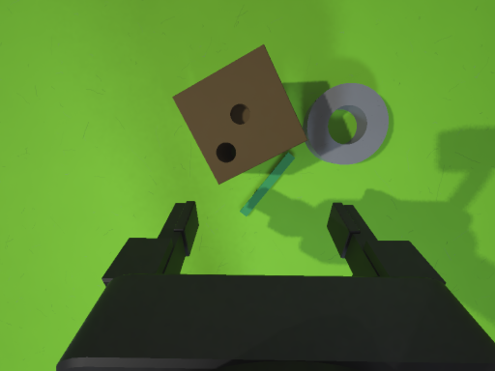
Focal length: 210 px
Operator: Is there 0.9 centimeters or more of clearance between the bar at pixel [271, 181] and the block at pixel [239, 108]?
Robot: Nope.
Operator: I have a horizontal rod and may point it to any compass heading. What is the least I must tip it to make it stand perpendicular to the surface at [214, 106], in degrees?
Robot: 90
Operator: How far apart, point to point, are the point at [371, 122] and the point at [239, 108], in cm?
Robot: 11.5
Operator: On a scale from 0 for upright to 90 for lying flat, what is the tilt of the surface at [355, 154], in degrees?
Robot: 90
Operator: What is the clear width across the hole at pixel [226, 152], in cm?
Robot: 1.3
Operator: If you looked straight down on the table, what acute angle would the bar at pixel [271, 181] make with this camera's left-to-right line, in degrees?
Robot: 52
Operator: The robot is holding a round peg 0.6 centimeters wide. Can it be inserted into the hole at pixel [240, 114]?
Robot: Yep.
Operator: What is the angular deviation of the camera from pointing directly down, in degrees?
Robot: 10
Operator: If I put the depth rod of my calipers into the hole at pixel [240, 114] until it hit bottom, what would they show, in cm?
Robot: 0.9
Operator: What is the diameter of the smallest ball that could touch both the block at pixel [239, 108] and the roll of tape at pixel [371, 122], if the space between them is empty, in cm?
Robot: 1.3
